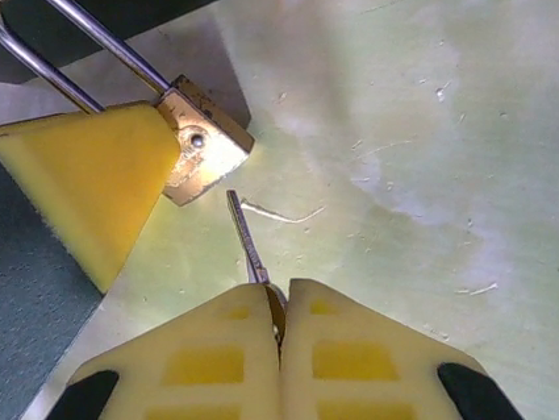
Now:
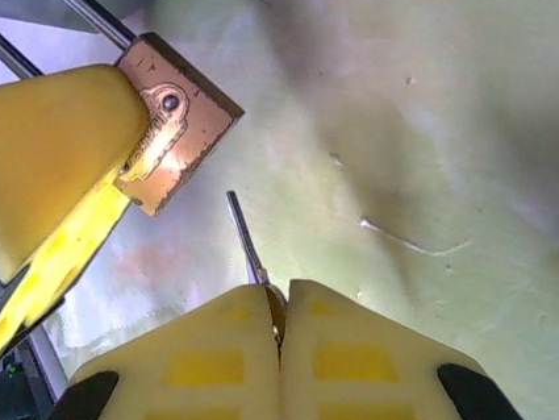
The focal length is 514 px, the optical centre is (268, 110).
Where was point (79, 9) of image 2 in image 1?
moved
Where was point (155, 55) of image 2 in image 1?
moved
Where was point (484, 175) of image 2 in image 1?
[332, 160]
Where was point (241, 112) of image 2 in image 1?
moved
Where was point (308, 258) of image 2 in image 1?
[193, 242]
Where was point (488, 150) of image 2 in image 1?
[335, 142]
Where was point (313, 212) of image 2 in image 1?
[200, 203]
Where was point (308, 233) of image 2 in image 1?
[194, 221]
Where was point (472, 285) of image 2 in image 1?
[323, 238]
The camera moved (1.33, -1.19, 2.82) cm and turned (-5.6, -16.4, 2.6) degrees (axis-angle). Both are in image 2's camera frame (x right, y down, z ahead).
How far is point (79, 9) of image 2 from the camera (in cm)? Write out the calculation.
In image 1: it moved, so can't triangulate
Depth by eye ≈ 10.4 cm
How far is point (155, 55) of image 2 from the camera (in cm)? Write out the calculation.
In image 1: it moved, so can't triangulate
Depth by eye ≈ 10.0 cm
